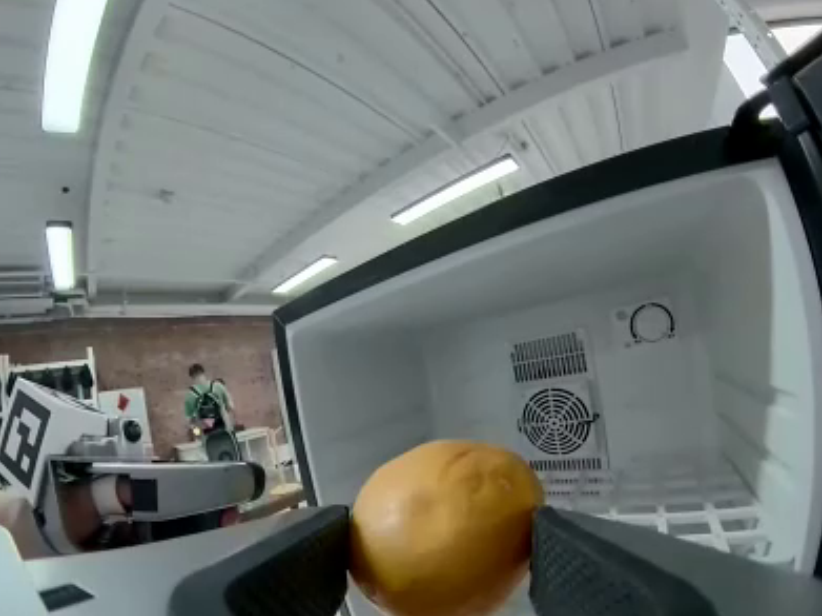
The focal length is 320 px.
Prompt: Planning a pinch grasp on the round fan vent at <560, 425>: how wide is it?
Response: Approx. 83 millimeters

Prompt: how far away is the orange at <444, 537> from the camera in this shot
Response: Approx. 84 millimeters

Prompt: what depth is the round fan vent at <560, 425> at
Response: Approx. 350 millimeters

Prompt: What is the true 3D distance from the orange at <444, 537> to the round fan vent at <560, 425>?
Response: Approx. 303 millimeters

